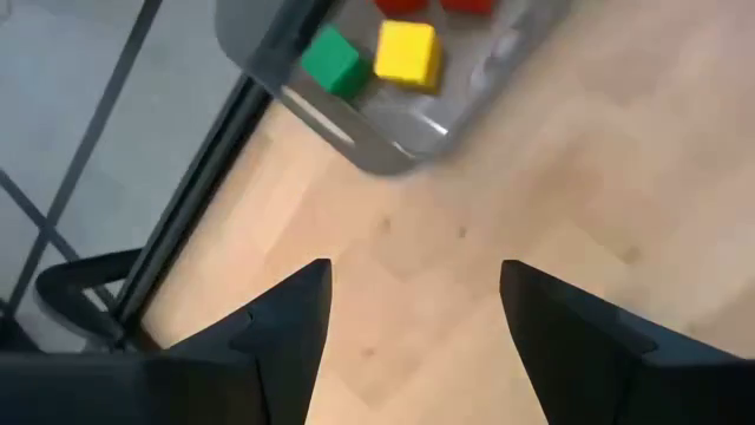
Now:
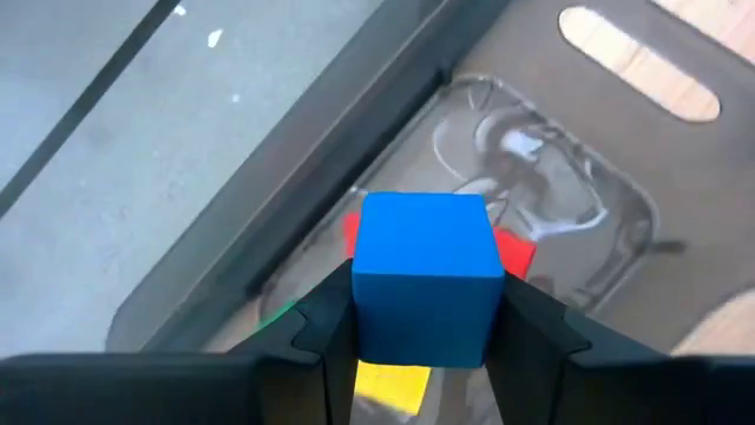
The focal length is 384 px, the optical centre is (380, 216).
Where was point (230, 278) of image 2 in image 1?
[288, 22]
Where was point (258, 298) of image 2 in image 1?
[310, 47]
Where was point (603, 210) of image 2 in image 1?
out of view
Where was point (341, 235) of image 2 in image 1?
out of view
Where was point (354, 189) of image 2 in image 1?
out of view
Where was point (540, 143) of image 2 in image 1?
out of view
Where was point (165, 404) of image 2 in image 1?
on the gripper
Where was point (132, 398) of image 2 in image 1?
on the gripper
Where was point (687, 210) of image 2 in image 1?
out of view
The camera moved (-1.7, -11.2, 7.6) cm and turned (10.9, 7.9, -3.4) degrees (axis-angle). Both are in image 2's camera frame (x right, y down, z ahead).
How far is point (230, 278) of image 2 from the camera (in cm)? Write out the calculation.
Same point in image 1: (288, 22)
Lens distortion: small
Without the rotation = (288, 22) rotated by (-10.9, -7.9, 3.4) degrees = (248, 95)
Shift in y = 95 - 278 = -183 px
Pixels from centre = 95 - 216 = -121 px
Depth = (focal length × move down - pixels from centre × move ahead) / shift = (384 × (-11.2) - (-121) × 7.6) / (-183) = (-4300.8 - (-919.6)) / (-183) = -3381.2 / (-183) = 18.5 cm
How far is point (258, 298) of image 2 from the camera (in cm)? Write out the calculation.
Same point in image 1: (310, 47)
Lens distortion: small
Without the rotation = (310, 47) rotated by (-10.9, -7.9, 3.4) degrees = (268, 119)
Shift in y = 119 - 298 = -179 px
Pixels from centre = 119 - 216 = -97 px
Depth = (focal length × move down - pixels from centre × move ahead) / shift = (384 × (-11.2) - (-97) × 7.6) / (-179) = (-4300.8 - (-737.2)) / (-179) = -3563.6 / (-179) = 19.9 cm
